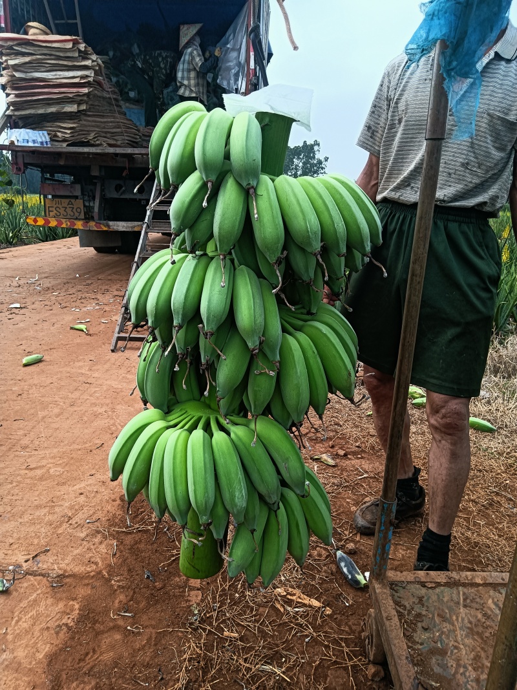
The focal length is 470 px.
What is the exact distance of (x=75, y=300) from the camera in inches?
249

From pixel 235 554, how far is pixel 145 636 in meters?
0.79

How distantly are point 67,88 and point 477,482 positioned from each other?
264 inches

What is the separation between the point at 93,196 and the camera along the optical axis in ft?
21.5

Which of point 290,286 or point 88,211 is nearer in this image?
point 290,286

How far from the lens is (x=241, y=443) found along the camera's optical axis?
1261 mm

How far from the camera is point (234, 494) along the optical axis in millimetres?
1191

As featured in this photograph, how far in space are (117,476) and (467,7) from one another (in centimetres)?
149

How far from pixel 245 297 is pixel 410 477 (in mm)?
1748

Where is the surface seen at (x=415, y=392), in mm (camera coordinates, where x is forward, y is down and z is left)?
(4055, 408, -1360)

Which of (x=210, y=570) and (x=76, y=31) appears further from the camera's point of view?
(x=76, y=31)

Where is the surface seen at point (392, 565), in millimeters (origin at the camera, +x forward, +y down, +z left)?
(2205, 1036, -630)

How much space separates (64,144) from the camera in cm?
650

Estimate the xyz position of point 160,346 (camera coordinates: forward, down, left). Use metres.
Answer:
(1.32, 0.00, 0.28)

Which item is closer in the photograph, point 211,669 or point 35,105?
point 211,669

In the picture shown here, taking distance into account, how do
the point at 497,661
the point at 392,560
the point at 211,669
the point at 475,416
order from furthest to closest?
the point at 475,416
the point at 392,560
the point at 211,669
the point at 497,661

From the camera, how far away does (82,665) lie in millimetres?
1671

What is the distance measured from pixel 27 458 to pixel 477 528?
8.59 ft

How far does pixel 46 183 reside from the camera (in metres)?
6.36

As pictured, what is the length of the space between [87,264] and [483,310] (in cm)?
803

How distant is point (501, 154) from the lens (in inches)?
70.4

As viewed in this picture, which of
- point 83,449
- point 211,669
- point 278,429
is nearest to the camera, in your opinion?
point 278,429

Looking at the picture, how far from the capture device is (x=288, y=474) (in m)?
1.26
